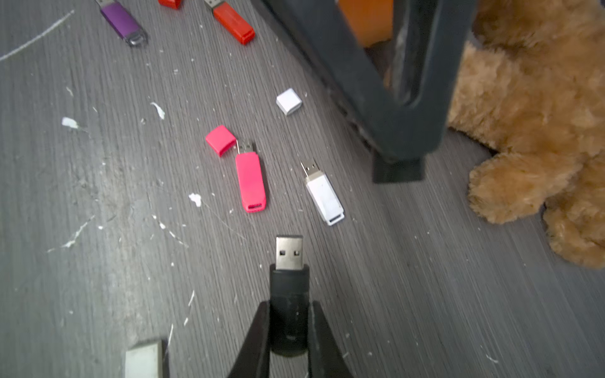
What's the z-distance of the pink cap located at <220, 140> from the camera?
16.8 centimeters
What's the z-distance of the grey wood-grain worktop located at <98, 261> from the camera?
14.1 centimeters
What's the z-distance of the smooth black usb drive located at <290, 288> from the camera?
8.6 centimeters
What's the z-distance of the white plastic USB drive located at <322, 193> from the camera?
17.2 centimeters
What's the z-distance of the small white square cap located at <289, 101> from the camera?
18.9 centimeters
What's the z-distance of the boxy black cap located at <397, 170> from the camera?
6.7 centimeters
